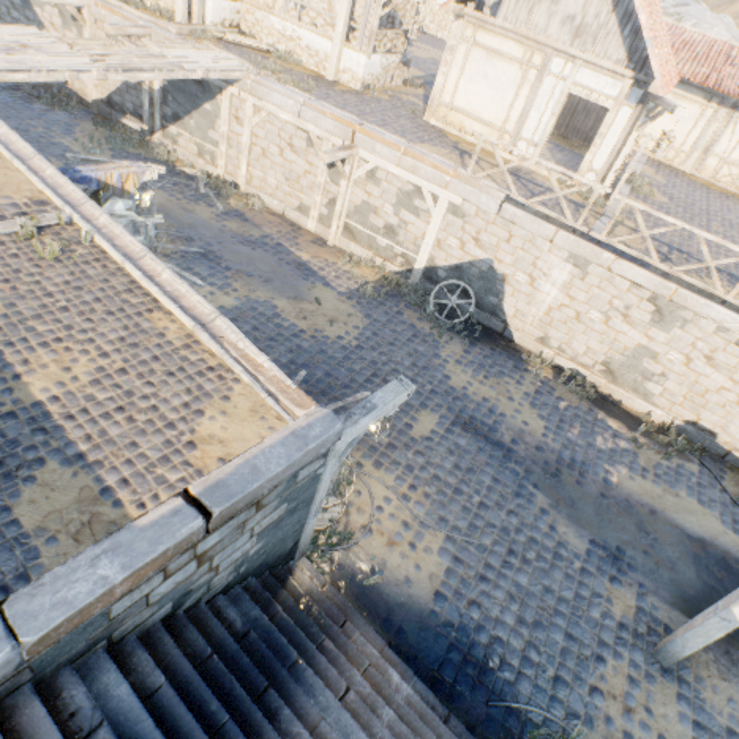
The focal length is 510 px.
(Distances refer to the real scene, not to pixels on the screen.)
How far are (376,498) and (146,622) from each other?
4549 mm

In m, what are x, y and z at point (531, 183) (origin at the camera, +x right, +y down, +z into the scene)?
(4.45, -5.10, 13.35)

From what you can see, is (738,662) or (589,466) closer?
(738,662)

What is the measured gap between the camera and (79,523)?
162 inches

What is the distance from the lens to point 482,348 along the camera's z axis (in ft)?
42.3

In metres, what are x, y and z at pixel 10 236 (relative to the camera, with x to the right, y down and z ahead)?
(-4.46, -1.69, 6.39)

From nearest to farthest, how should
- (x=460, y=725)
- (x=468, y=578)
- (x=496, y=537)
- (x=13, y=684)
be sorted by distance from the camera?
(x=13, y=684)
(x=460, y=725)
(x=468, y=578)
(x=496, y=537)

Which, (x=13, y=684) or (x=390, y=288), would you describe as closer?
(x=13, y=684)

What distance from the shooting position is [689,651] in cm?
755

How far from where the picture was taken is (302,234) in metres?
14.8

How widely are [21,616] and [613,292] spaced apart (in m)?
11.8

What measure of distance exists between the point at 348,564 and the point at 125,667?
3.78 metres

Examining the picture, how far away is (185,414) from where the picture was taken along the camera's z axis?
16.7 ft

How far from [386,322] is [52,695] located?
975 cm

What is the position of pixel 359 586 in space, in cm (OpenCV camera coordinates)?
(-13, 318, 769)

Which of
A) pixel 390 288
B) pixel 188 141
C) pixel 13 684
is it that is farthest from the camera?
pixel 188 141

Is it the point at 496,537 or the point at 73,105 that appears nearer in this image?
the point at 496,537

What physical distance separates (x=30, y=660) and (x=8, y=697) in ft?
1.14

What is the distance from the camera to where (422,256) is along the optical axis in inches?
533

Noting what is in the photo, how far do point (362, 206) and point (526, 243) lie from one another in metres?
4.68

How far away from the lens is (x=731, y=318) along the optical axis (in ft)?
34.2

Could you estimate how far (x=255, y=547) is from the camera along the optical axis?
5870 millimetres

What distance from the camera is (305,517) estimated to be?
663cm
